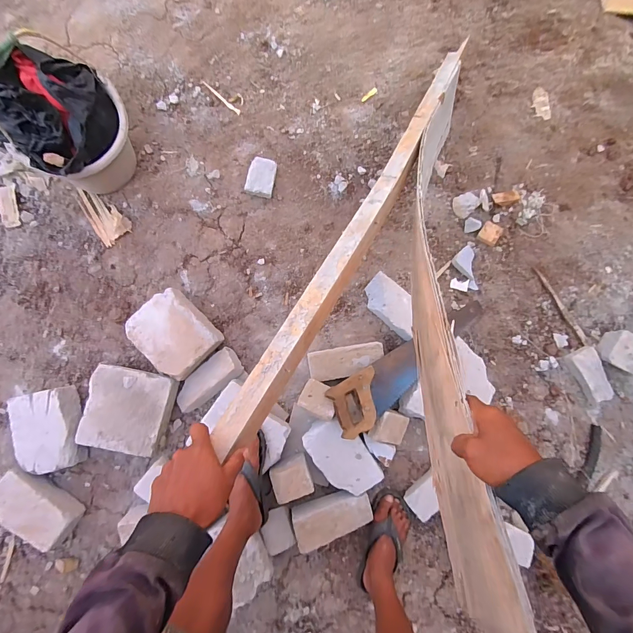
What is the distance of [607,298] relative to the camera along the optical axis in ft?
3.349

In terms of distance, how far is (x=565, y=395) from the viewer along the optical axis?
1.002 m

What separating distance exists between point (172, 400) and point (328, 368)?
42.1 cm

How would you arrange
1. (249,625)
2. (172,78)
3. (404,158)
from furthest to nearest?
(172,78) > (249,625) > (404,158)

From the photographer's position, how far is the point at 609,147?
108.1cm

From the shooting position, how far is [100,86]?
31.55 inches

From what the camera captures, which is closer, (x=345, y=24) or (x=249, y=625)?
(x=249, y=625)

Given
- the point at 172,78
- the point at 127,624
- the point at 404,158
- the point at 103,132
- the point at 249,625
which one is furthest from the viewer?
the point at 172,78

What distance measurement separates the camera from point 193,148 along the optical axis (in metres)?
1.018

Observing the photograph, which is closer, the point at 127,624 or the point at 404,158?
the point at 127,624

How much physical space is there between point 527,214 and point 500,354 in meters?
0.431

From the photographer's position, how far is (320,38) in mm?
1080

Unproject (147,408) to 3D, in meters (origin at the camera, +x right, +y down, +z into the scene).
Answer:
(-0.424, 0.232, 0.880)

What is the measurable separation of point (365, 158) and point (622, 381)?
994 millimetres

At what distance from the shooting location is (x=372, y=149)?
3.543ft

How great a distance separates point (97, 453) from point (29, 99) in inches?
33.14

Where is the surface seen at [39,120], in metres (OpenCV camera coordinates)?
(-0.579, -0.411, 0.735)

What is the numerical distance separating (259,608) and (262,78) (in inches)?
58.79

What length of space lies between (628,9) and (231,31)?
1.392 meters

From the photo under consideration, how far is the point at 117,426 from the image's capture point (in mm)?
867

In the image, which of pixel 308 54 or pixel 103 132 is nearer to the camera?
pixel 103 132

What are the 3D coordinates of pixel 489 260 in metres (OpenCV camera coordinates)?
(0.521, -0.169, 1.060)

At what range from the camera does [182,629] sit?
0.499m
